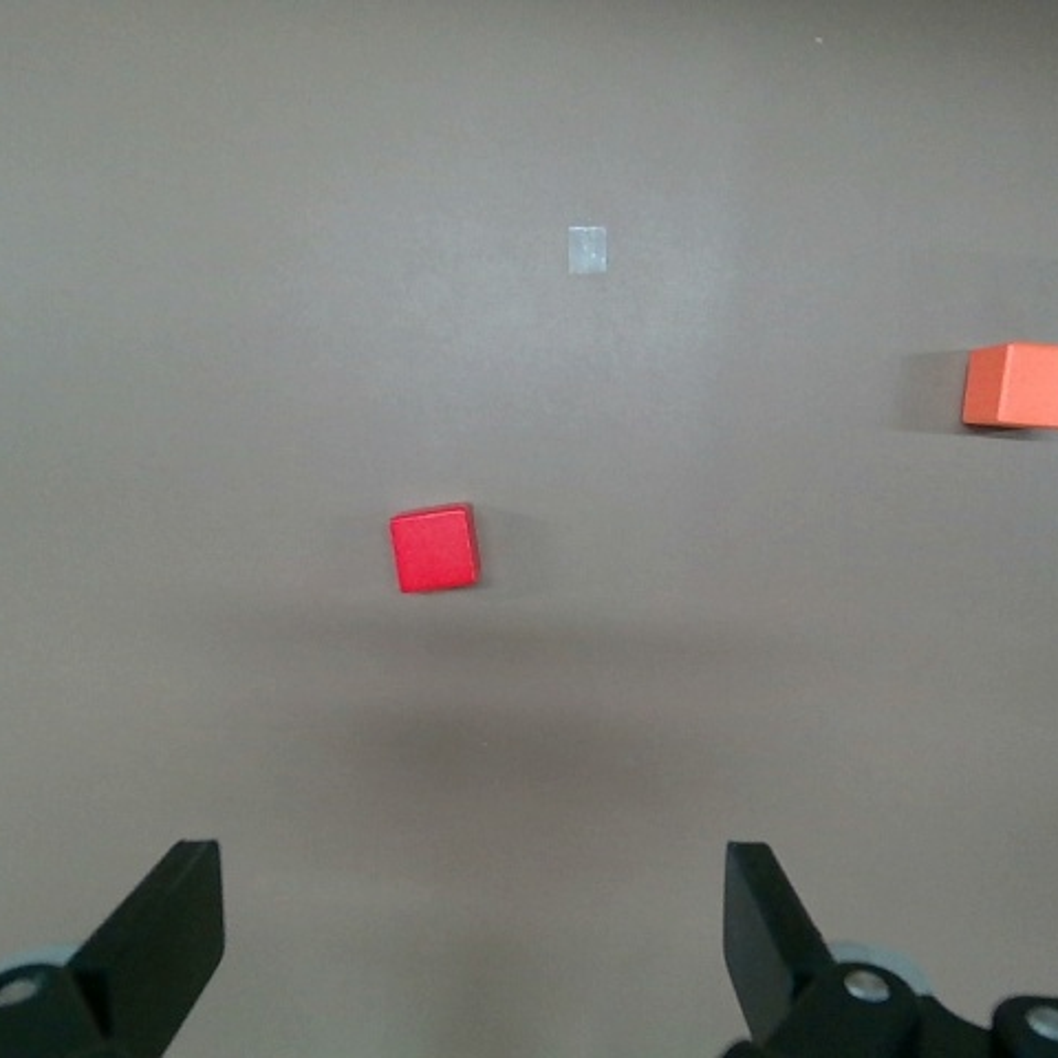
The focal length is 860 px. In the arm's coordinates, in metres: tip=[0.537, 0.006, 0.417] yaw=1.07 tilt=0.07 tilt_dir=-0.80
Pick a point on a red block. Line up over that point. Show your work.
Red block: at (437, 545)
Spot straight below the gripper: (527, 534)
Gap right in the picture ≈ -0.055 m
Gap up in the picture ≈ 0.002 m
Picture right, in the arm's axes = (cos(yaw), sin(yaw)) = (cos(1.07), sin(1.07)) = (0.480, 0.877)
Picture up, in the arm's axes = (-sin(yaw), cos(yaw)) = (-0.877, 0.480)
Move = gap right × picture right + gap up × picture up = -0.055 × (0.480, 0.877) + 0.002 × (-0.877, 0.480) = (-0.028, -0.047) m
New position = tip + move = (0.537, 0.006) + (-0.028, -0.047) = (0.509, -0.041) m
Length of the move = √((-0.028)² + (-0.047)²) = 0.055 m
Lined up before moving (within 0.02 m)? 0.055 ≥ 0.02, so no
